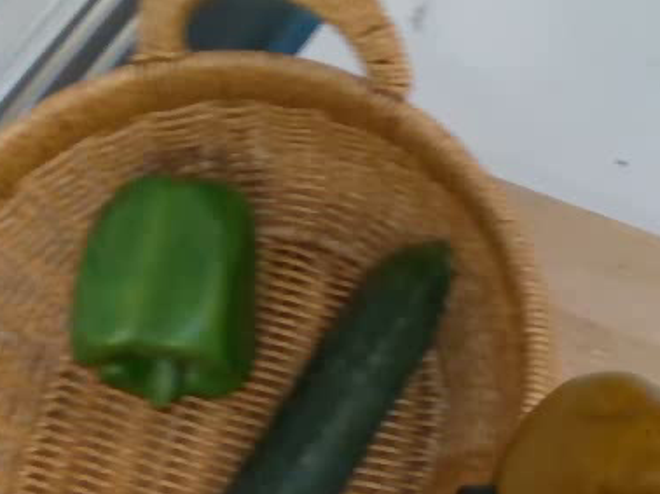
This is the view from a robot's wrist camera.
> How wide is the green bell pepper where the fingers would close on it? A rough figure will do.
7 cm
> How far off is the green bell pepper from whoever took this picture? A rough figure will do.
39 cm
